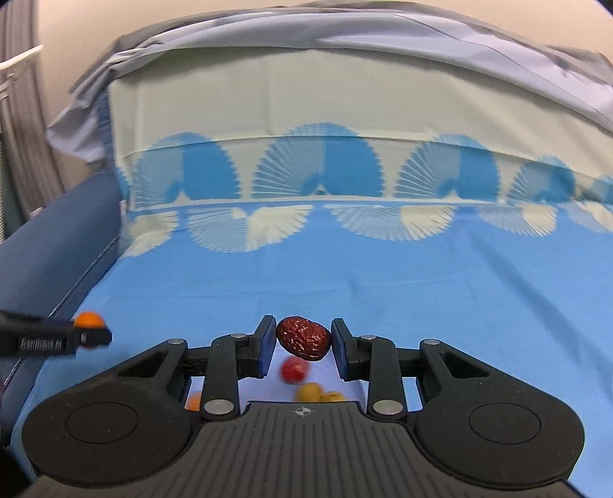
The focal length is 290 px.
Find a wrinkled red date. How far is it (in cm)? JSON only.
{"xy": [303, 338], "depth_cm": 12.6}
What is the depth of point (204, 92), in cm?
51.1
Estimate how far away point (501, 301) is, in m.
0.341
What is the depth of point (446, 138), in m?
0.529
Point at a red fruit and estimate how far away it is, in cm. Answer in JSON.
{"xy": [294, 369], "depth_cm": 28.4}
